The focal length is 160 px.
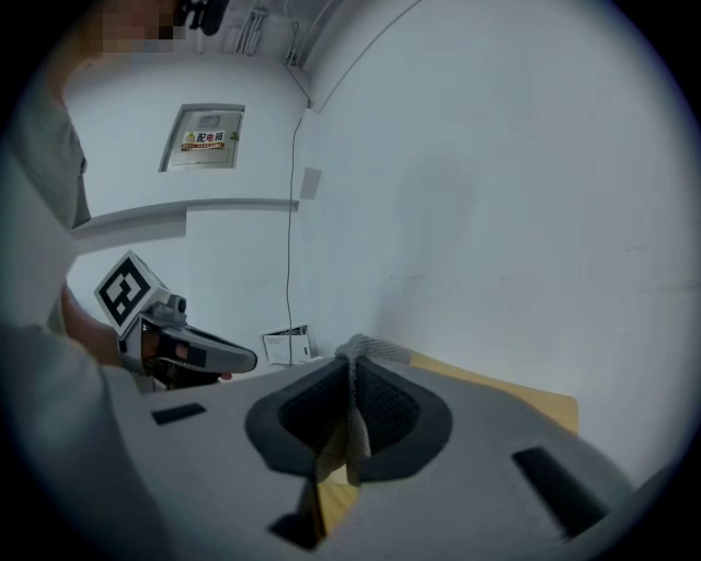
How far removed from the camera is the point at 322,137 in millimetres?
815

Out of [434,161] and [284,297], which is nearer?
[434,161]

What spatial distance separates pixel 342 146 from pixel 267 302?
937mm

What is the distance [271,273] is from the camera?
0.924m

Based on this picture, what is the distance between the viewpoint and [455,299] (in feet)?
1.210

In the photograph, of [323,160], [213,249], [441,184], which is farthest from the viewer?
[323,160]

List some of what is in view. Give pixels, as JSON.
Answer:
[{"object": "cloth", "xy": [354, 422]}]

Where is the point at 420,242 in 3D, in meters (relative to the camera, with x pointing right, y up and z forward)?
(0.190, 0.095, 0.437)

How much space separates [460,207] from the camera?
0.328 m

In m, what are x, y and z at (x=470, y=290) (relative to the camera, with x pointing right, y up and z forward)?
(0.274, -0.033, 0.335)

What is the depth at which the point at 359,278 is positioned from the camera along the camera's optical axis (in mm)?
685

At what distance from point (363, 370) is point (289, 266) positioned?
98.1 cm

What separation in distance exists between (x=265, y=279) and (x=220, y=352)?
2.838 ft

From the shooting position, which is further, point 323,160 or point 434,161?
point 323,160

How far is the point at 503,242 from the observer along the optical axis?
263mm

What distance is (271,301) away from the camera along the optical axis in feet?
3.028

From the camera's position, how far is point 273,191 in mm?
864

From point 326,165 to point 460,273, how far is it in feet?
2.810
